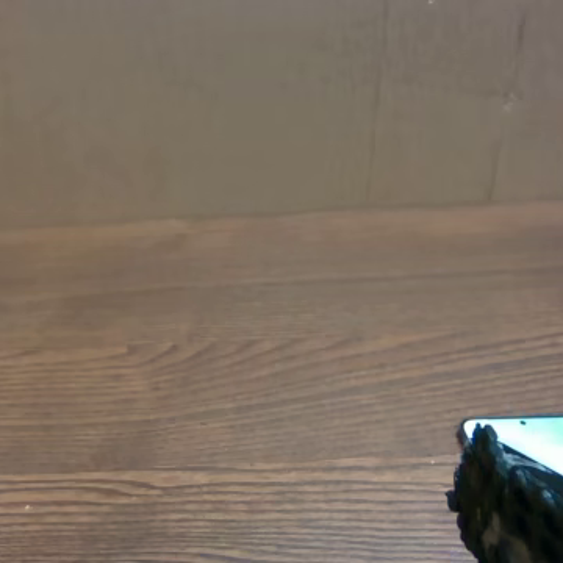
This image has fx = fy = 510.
[request] In which lateral direction, left or right, does the phone sit relative to the gripper?
[reply] right
[request] What is the depth value of the phone? Use mm. A rough figure will do. Leave out the unit.
[reply] 289
